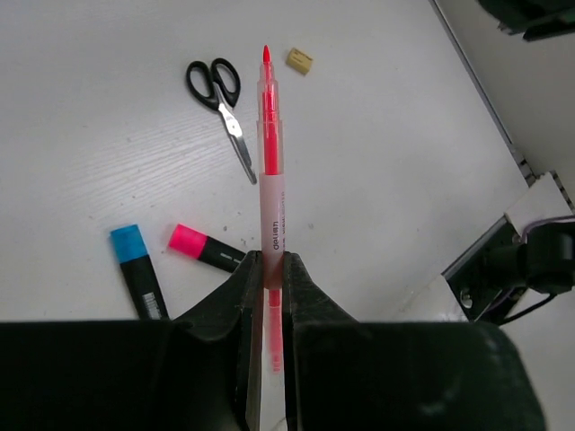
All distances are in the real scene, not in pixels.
the point at <481, 354> to the point at <330, 132> dist ... 468 millimetres
farther item, the point at <427, 15> vs the point at <481, 354> ... The point at <427, 15>
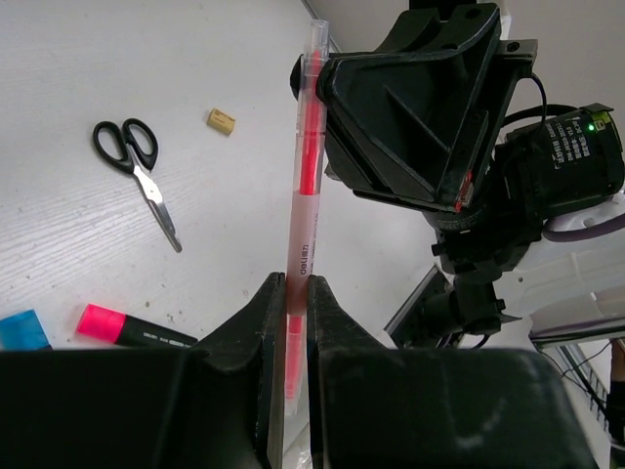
the point at <601, 65> to the point at <408, 73> dist ... 620 millimetres
farther item, the point at <475, 109> vs the point at <601, 65> ... The point at <601, 65>
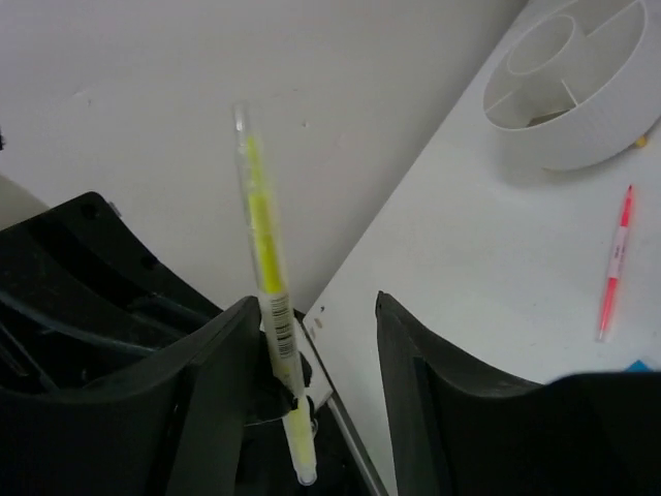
the point at <218, 127> to the point at <490, 84> dist ... 363 millimetres
farther item, the point at <490, 84> vs the point at <551, 361> ... The point at <490, 84>
